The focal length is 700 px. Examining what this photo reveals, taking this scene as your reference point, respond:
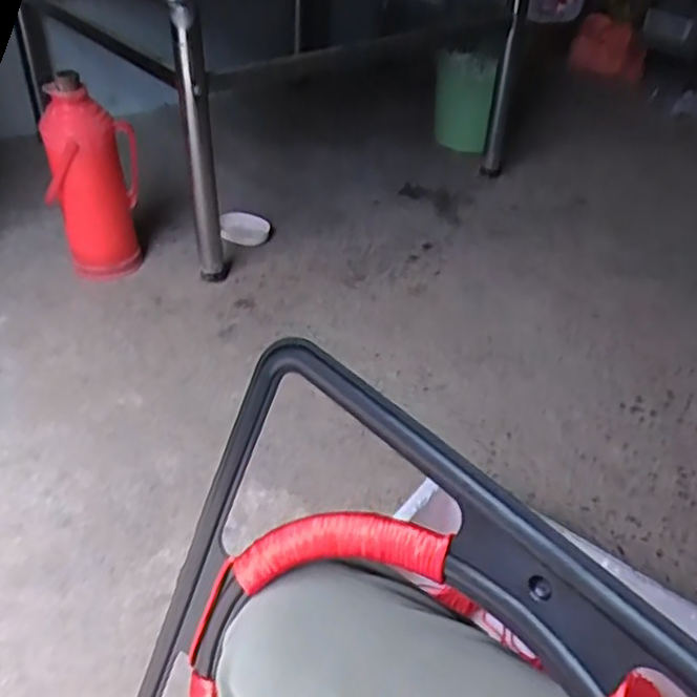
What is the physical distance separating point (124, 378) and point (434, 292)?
61.9 centimetres

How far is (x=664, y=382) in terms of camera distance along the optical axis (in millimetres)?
1179

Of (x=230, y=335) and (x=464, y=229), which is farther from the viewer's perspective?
(x=464, y=229)

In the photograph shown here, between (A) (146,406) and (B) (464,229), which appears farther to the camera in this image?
(B) (464,229)

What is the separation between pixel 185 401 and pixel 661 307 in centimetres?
91.5

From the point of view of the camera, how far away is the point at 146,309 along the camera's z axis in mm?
1335

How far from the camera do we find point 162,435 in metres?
1.071

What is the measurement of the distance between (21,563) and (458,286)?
3.061 ft

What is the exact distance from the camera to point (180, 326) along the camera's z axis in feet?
4.264

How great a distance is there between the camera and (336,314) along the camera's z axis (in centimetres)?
130.5

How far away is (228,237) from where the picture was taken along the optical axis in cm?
152.9

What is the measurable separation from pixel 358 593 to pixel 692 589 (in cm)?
71.8

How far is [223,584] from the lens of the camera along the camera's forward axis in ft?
1.192

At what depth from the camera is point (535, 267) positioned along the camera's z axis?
1.462 meters

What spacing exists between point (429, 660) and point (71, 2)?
1878 millimetres

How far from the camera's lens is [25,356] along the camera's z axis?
1204mm

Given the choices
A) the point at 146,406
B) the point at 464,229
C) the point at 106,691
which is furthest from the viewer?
the point at 464,229

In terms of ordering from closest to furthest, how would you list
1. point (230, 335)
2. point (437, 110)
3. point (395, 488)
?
point (395, 488) → point (230, 335) → point (437, 110)

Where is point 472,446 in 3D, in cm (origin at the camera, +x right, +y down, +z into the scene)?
(19.0, 15.0, 106.1)

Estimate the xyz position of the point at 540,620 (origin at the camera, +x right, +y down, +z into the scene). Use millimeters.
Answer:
(68, 97, 247)

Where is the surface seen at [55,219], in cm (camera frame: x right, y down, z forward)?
(-64.7, -28.4, 153.6)

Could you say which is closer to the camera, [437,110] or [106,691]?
[106,691]

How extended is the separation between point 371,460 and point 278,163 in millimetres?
976
